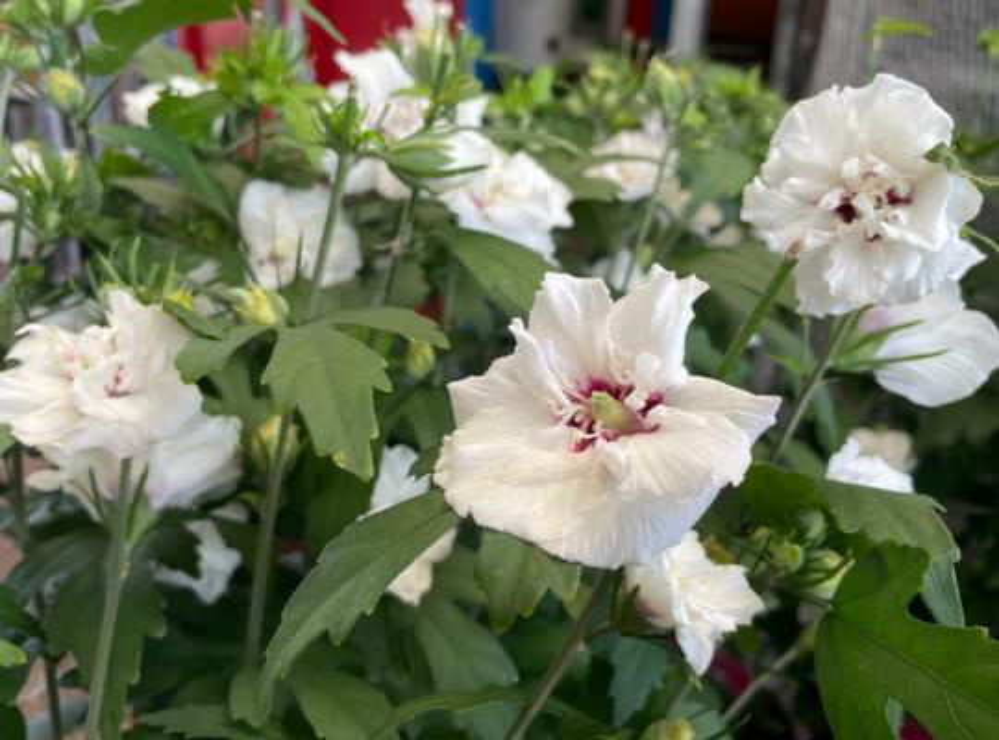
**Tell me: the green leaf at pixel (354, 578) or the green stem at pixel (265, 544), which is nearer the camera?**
I'd say the green leaf.

